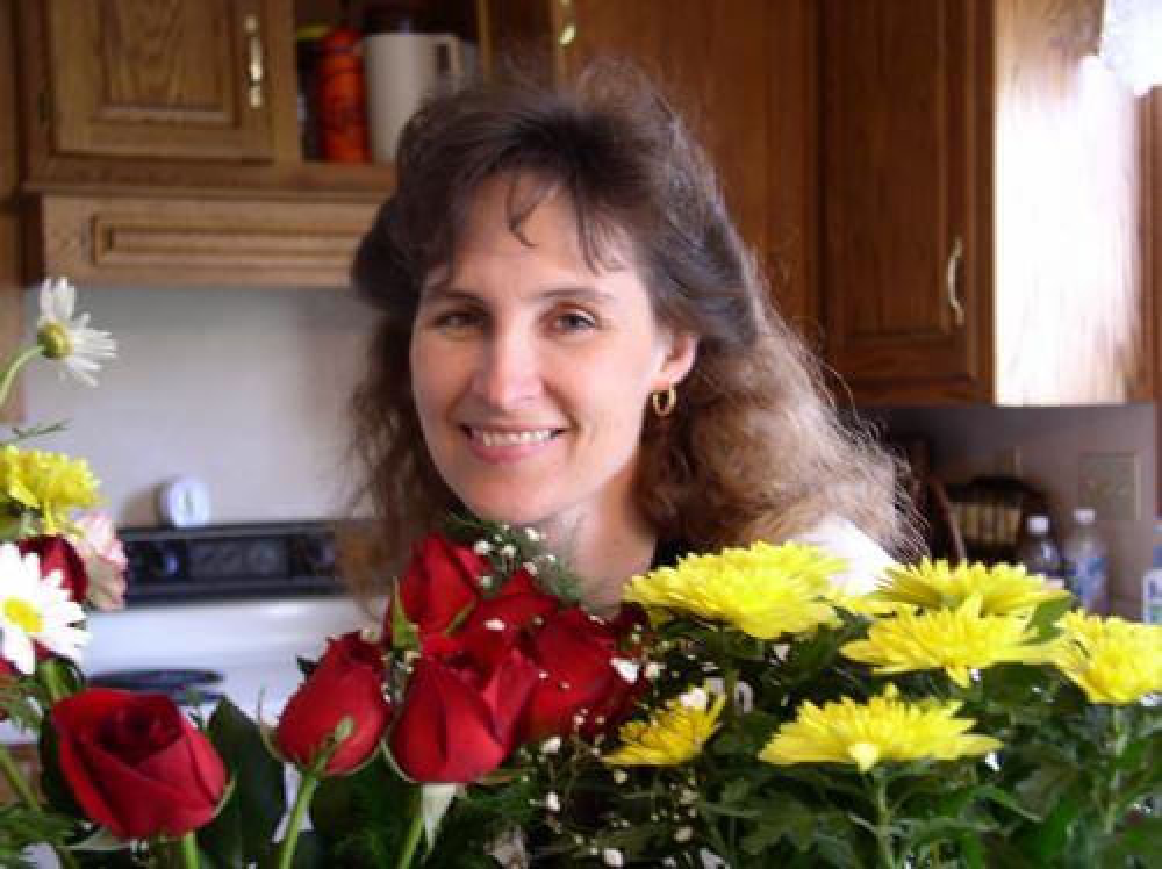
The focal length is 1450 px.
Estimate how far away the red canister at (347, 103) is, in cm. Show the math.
Edges: (337, 26), (345, 164)
Physical size ≈ 23.6 cm
Size in pixels = √((345 - 337)² + (164 - 26)²) = 138 px
Depth = focal length × physical size / size in pixels = 1450 × 23.6 / 138 = 248.0 cm
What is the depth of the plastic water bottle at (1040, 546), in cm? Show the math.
Edges: (1040, 513), (1041, 575)
Physical size ≈ 10.0 cm
Size in pixels = √((1041 - 1040)² + (575 - 513)²) = 62 px
Depth = focal length × physical size / size in pixels = 1450 × 10.0 / 62 = 233.9 cm
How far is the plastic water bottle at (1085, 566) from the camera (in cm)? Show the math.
Edges: (1086, 506), (1086, 609)
Physical size ≈ 16.2 cm
Size in pixels = 609 - 506 = 103 px
Depth = focal length × physical size / size in pixels = 1450 × 16.2 / 103 = 228.1 cm
